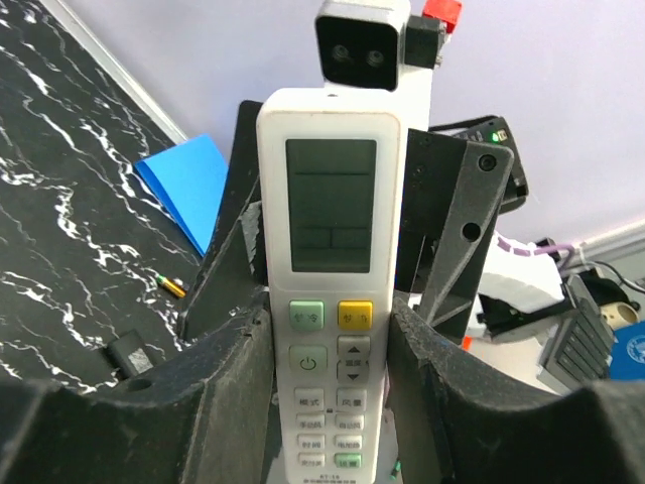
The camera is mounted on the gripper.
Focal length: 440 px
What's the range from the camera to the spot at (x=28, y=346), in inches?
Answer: 16.8
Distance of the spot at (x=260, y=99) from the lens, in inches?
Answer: 27.7
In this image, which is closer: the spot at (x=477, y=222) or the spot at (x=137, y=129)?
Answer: spot at (x=477, y=222)
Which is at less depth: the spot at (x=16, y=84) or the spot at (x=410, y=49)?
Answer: spot at (x=410, y=49)
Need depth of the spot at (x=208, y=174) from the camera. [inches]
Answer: 28.0
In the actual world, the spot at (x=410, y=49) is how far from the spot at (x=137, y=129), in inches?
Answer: 21.5
